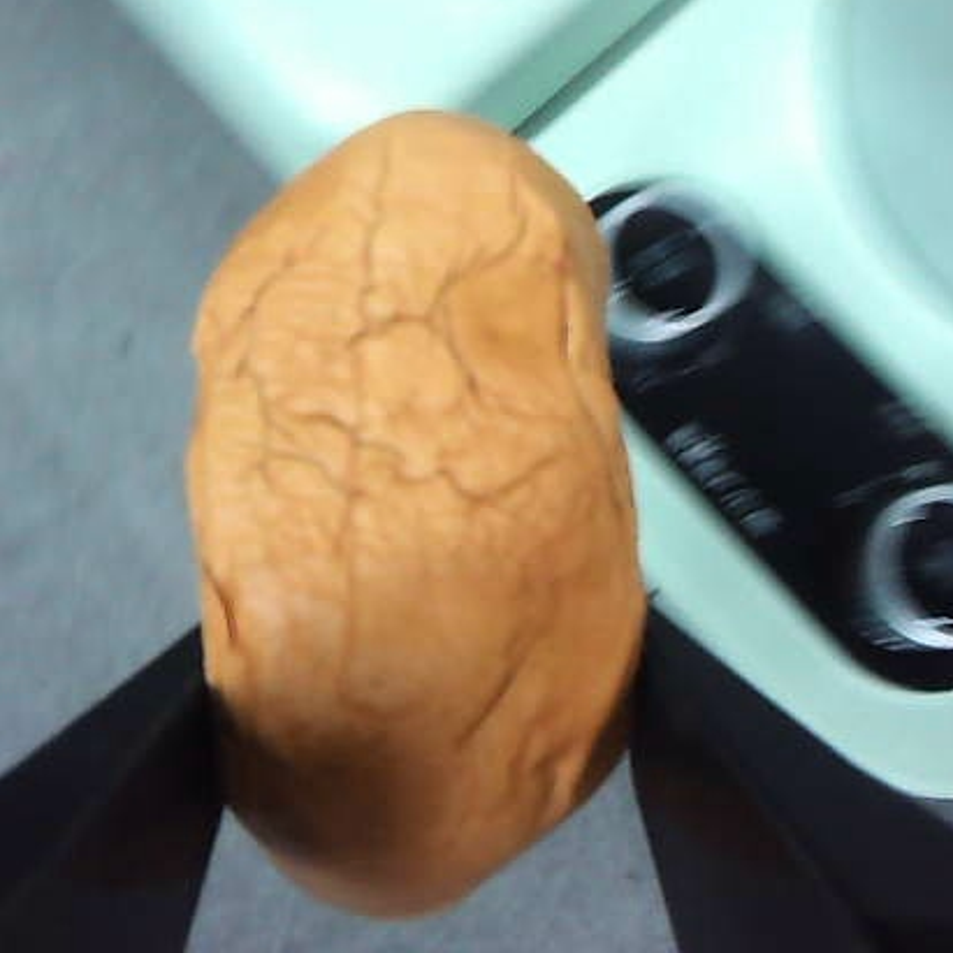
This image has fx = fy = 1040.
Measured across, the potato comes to 4.3 centimeters.
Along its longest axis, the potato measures 8.1 centimeters.
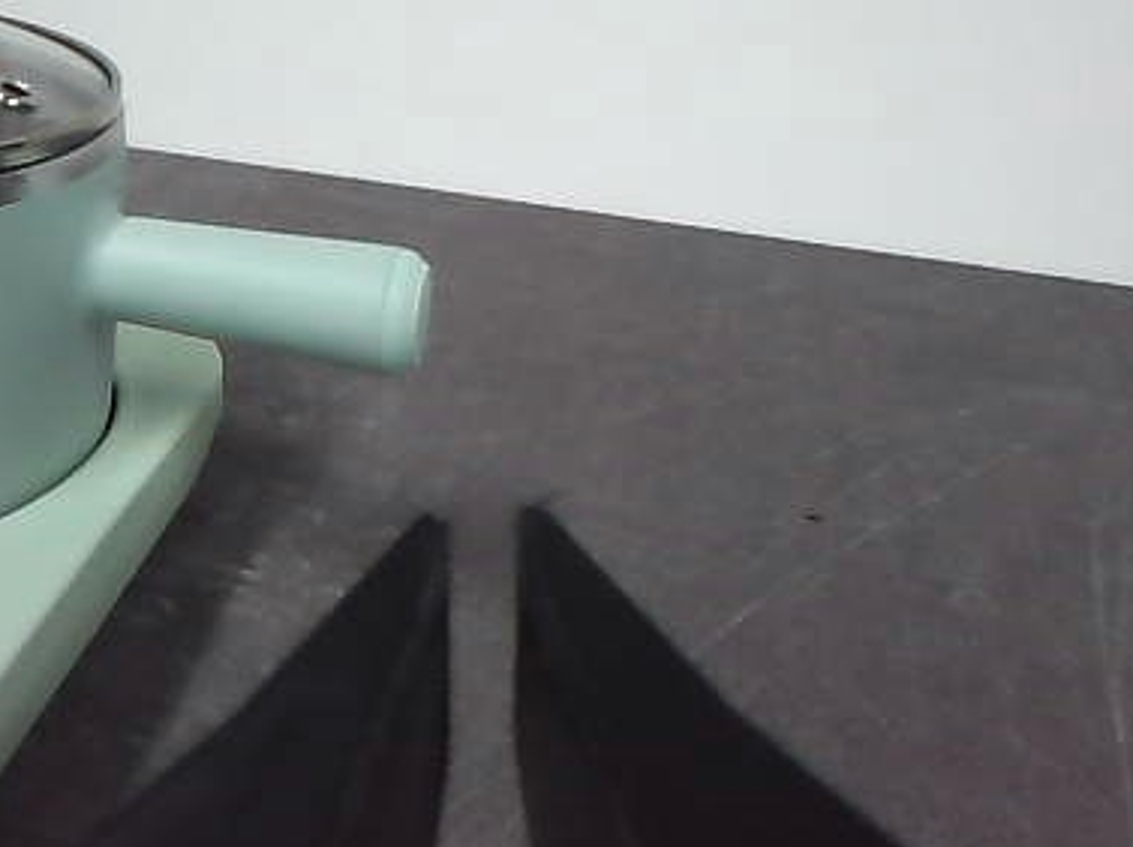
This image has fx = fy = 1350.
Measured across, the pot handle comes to 2.7 centimeters.
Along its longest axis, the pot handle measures 8.3 centimeters.
